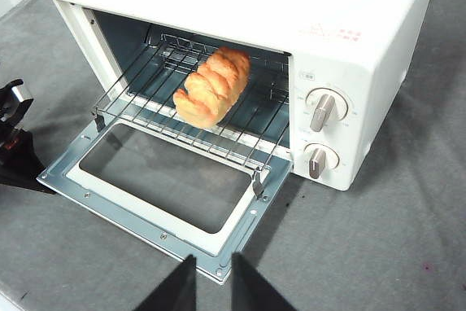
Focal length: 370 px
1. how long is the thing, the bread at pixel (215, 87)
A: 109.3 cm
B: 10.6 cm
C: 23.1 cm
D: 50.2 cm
B
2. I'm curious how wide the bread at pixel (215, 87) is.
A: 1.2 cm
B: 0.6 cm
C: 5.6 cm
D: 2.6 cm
C
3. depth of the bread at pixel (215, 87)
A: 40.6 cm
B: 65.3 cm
A
